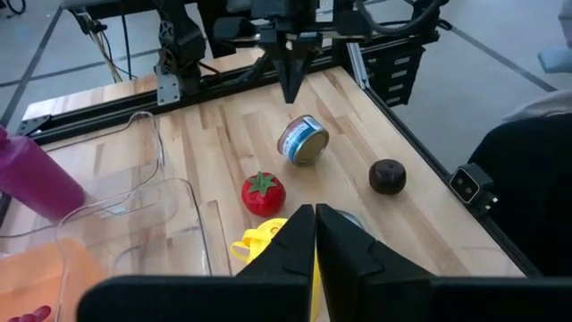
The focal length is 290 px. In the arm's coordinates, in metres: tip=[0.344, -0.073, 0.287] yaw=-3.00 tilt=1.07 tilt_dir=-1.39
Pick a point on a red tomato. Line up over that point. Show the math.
Red tomato: pixel (263, 188)
Spot straight below the gripper: below the picture
Gap right in the picture ≈ -0.069 m
Gap up in the picture ≈ 0.193 m
Picture right, in the arm's axes = (cos(yaw), sin(yaw)) = (cos(-3.00), sin(-3.00)) = (-0.990, -0.141)
Picture up, in the arm's axes = (-sin(yaw), cos(yaw)) = (0.141, -0.990)
Move = gap right × picture right + gap up × picture up = -0.069 × (-0.990, -0.141) + 0.193 × (0.141, -0.990) = (0.096, -0.181) m
New position = tip + move = (0.344, -0.073) + (0.096, -0.181) = (0.440, -0.254) m
Distance to move = √(0.096² + (-0.181)²) = 0.205 m
Lined up before moving (within 0.02 m)? 0.205 ≥ 0.02, so no
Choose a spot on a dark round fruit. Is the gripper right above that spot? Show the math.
Dark round fruit: pixel (388, 178)
Spot straight below the gripper: below the picture
Gap right in the picture ≈ 0.117 m
Gap up in the picture ≈ 0.212 m
Picture right, in the arm's axes = (cos(yaw), sin(yaw)) = (cos(-3.00), sin(-3.00)) = (-0.990, -0.141)
Picture up, in the arm's axes = (-sin(yaw), cos(yaw)) = (0.141, -0.990)
Move = gap right × picture right + gap up × picture up = 0.117 × (-0.990, -0.141) + 0.212 × (0.141, -0.990) = (-0.086, -0.226) m
New position = tip + move = (0.344, -0.073) + (-0.086, -0.226) = (0.258, -0.299) m
Distance to move = √((-0.086)² + (-0.226)²) = 0.242 m
Lined up (within 0.02 m)? 0.242 ≥ 0.02, so no
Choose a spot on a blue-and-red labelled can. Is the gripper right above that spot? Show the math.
Blue-and-red labelled can: pixel (305, 138)
Spot straight below the gripper: below the picture
Gap right in the picture ≈ -0.004 m
Gap up in the picture ≈ 0.276 m
Picture right, in the arm's axes = (cos(yaw), sin(yaw)) = (cos(-3.00), sin(-3.00)) = (-0.990, -0.141)
Picture up, in the arm's axes = (-sin(yaw), cos(yaw)) = (0.141, -0.990)
Move = gap right × picture right + gap up × picture up = -0.004 × (-0.990, -0.141) + 0.276 × (0.141, -0.990) = (0.043, -0.273) m
New position = tip + move = (0.344, -0.073) + (0.043, -0.273) = (0.387, -0.346) m
Distance to move = √(0.043² + (-0.273)²) = 0.276 m
Lined up (within 0.02 m)? 0.276 ≥ 0.02, so no
